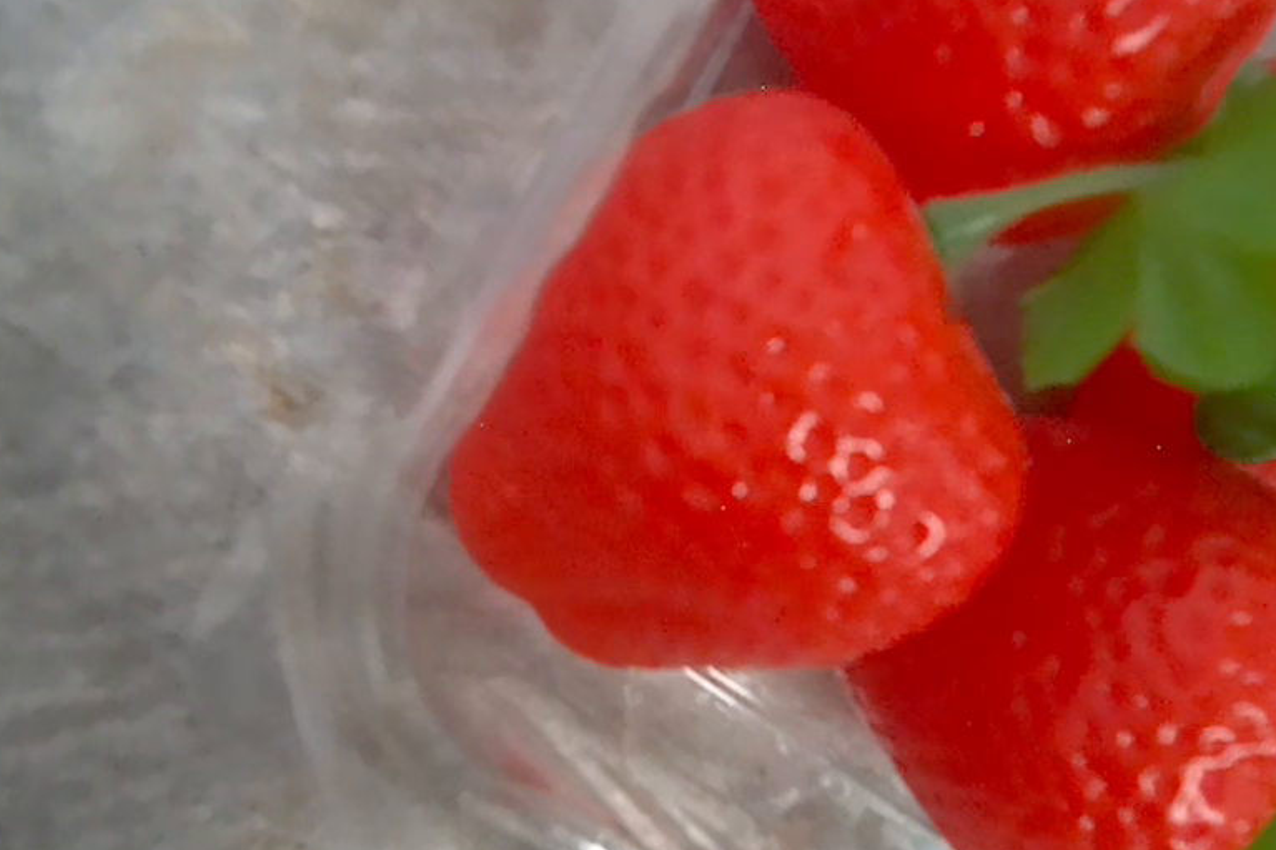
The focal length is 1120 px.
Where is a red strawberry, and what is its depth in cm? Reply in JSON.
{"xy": [737, 461], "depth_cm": 7.2}
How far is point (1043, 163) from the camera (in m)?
0.08
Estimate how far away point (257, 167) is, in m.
0.09
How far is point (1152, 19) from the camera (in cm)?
7.9
